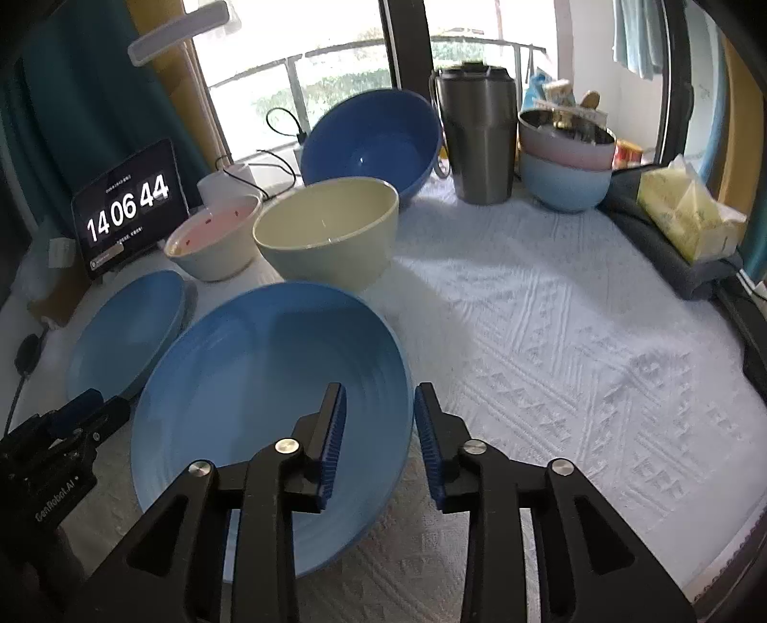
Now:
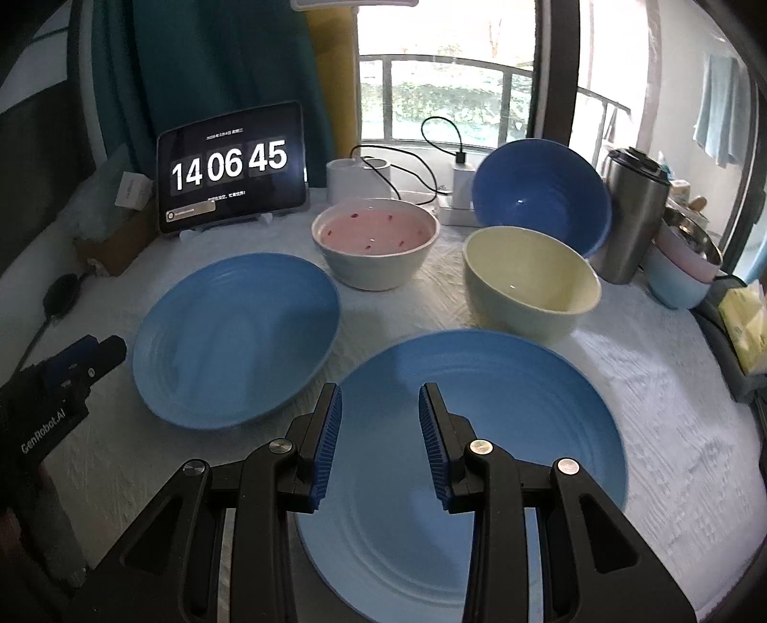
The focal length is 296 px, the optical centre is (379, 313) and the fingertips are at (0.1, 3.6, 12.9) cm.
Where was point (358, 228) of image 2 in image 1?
[211, 231]
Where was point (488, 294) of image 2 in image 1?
[262, 251]
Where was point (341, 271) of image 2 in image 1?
[189, 271]
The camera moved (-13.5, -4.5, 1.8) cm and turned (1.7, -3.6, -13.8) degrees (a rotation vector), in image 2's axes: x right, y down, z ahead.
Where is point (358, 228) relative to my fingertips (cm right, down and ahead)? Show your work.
Match in image 1: (211, 231)
Lens distortion: too large to triangulate
Depth ≈ 31.7 cm
Right of the camera ≈ -2.3 cm
Down from the camera ≈ -9.4 cm
Offset = (right, down, depth) − fingertips = (-2.3, -9.4, 31.7) − (0.1, 3.6, 12.9) = (-2.4, -13.0, 18.8) cm
Between the fingers? no
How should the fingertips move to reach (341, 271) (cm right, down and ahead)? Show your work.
Match in image 1: (189, 271)
Lens distortion: too large to triangulate
Depth ≈ 25.9 cm
Right of the camera = (x − centre x) × depth ÷ focal length = (341 − 379) × 25.9 ÷ 296 = -3.3 cm
Down from the camera = (y − centre y) × depth ÷ focal length = (271 − 313) × 25.9 ÷ 296 = -3.7 cm
Offset = (right, down, depth) − fingertips = (-3.3, -3.7, 25.9) − (0.1, 3.6, 12.9) = (-3.4, -7.3, 13.0) cm
Between the fingers? no
